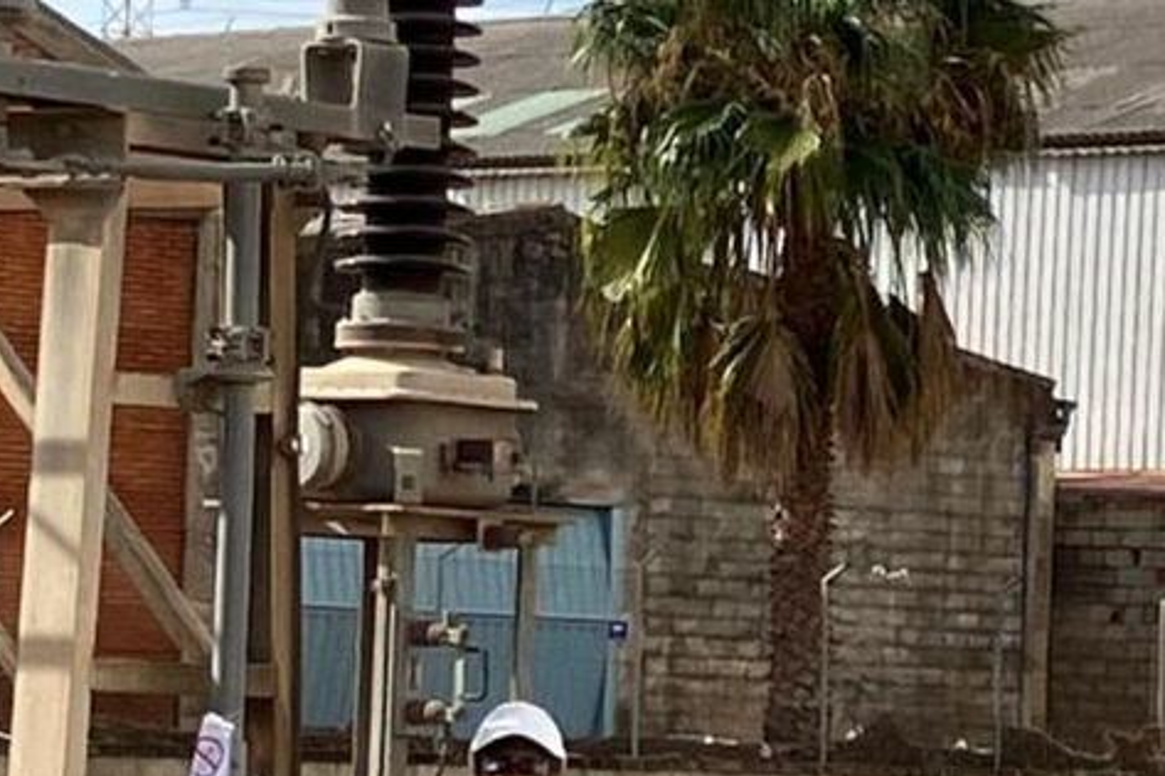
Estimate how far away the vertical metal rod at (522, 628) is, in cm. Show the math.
Endpoints: (529, 542), (520, 698)
Physical span ≈ 38.8 cm
Span in pixels = √((529 - 520)² + (698 - 542)²) = 156 px
Focal length ≈ 5070 px
Distance = focal length × physical span / span in pixels = 5070 × 38.8 / 156 = 1261.0 cm
